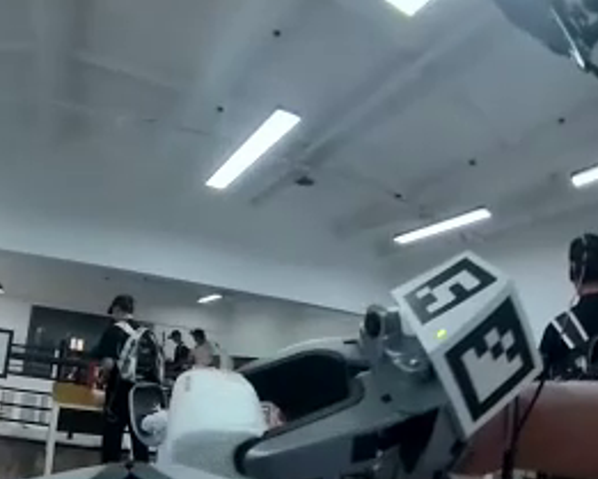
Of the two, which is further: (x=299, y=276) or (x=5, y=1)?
(x=299, y=276)

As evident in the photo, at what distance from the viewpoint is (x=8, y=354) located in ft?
6.897

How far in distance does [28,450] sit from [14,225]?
2509 millimetres

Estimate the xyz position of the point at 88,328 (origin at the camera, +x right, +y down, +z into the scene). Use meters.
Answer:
(-3.365, 1.450, 4.835)

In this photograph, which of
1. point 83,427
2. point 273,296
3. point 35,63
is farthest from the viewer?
point 273,296

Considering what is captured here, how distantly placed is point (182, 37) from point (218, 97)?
0.729m

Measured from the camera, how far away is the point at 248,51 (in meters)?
2.964

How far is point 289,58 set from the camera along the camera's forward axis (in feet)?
10.071

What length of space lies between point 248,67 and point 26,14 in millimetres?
1979

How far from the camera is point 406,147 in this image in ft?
13.493

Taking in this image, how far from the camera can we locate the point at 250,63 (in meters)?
3.071

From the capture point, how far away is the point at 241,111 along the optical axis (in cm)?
359.7

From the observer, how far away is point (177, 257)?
4087 millimetres

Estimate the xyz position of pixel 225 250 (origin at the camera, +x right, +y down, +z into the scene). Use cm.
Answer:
(-92.9, 13.8, 455.3)

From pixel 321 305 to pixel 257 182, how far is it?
2039 mm

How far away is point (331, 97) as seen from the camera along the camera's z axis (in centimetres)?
349.6

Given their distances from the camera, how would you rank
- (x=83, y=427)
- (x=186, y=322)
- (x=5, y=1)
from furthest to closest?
(x=186, y=322)
(x=83, y=427)
(x=5, y=1)

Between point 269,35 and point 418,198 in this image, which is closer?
point 269,35

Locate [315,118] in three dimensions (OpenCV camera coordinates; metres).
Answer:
(0.205, -1.227, 3.730)

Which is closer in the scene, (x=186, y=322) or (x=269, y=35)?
(x=269, y=35)

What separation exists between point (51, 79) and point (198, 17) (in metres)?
1.591

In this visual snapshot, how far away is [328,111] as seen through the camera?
3652 millimetres

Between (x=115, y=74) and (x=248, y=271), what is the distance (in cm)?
289.1
